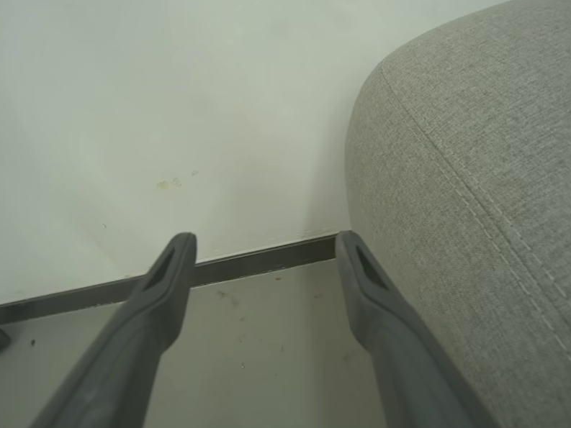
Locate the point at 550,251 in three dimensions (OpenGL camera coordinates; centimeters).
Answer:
(9.3, -1.3, -12.3)

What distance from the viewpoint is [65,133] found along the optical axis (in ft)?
1.463

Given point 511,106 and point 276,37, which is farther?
point 276,37

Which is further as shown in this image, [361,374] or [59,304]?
[59,304]

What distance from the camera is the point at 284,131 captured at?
45.1 centimetres

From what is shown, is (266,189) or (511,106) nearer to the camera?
(511,106)

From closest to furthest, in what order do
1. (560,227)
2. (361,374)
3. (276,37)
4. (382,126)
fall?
(560,227) < (382,126) < (276,37) < (361,374)

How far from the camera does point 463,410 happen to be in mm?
60

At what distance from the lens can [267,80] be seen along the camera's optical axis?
1.347 ft

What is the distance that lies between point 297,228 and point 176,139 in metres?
0.219

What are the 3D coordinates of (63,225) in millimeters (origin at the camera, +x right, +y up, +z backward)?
(-343, -18, -539)

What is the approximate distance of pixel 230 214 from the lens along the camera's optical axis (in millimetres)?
534

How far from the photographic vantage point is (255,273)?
609 millimetres

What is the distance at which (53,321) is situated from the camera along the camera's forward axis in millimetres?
657

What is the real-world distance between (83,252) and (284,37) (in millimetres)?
458

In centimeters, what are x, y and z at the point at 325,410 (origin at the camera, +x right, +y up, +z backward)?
(5.0, -24.3, -42.3)

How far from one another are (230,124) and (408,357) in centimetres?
40.8

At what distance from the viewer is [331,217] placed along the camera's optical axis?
0.541 metres

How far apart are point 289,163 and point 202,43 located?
0.575ft

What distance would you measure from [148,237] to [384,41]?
0.429m

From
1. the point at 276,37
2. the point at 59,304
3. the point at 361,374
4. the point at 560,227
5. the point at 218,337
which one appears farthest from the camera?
the point at 59,304

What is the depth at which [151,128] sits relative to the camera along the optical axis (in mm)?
446

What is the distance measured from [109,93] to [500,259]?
0.431m
